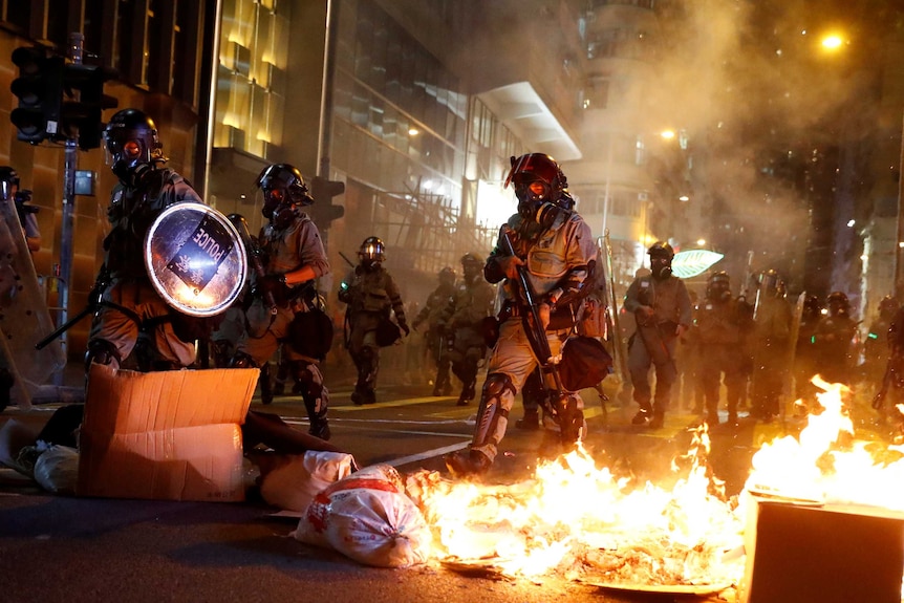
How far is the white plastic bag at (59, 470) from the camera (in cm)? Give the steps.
Edge pixels: (56, 445), (57, 494)
Physical size ≈ 23.6 cm
Size in the image = √((57 − 56)² + (494 − 445)²) = 49 px
Focal length ≈ 960 px
Distance from the camera = focal length × physical size / size in the image = 960 × 23.6 / 49 = 462.4 cm
